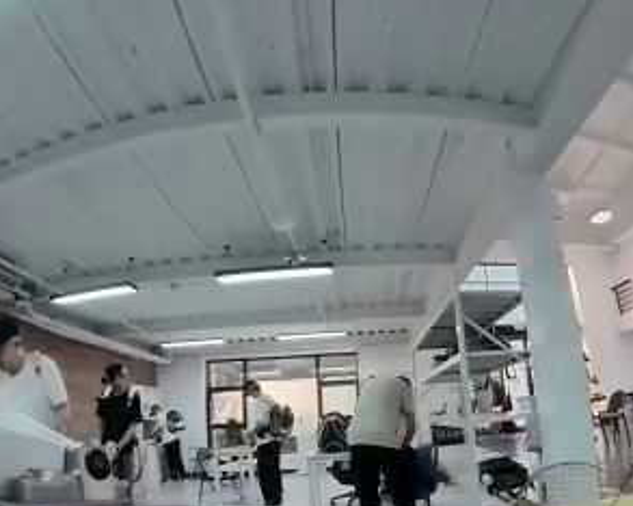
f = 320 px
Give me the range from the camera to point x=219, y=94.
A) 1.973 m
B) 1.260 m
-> A
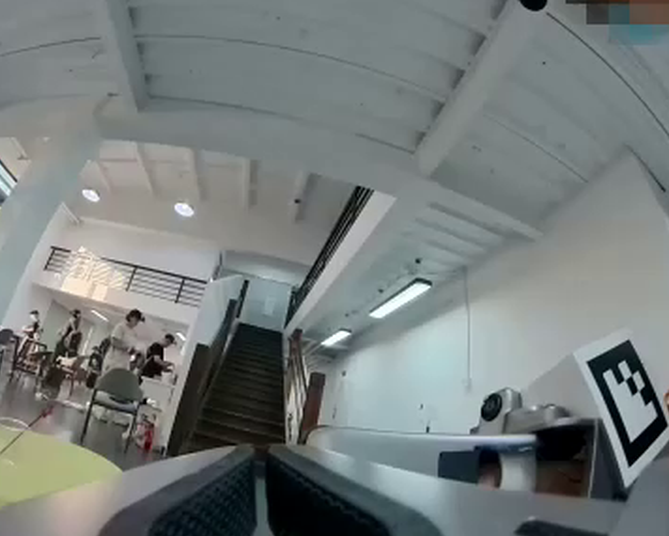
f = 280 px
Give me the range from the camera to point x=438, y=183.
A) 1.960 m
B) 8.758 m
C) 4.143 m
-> A
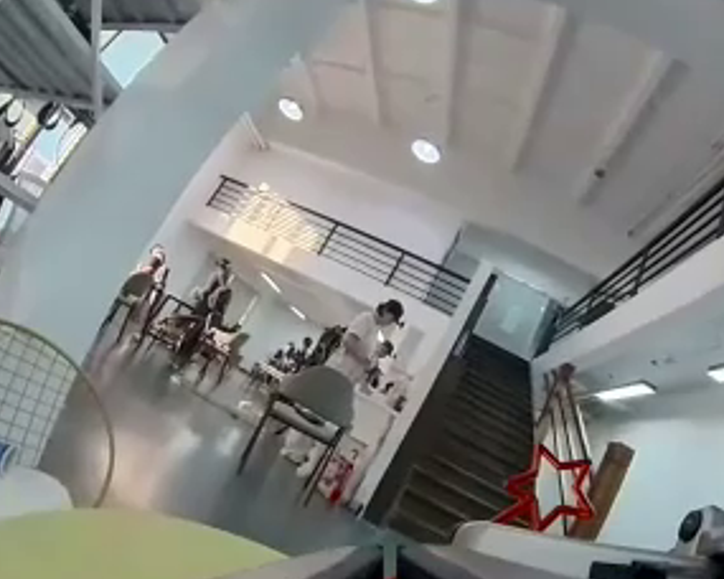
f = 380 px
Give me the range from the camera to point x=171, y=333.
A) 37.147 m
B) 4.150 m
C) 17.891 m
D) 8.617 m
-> B
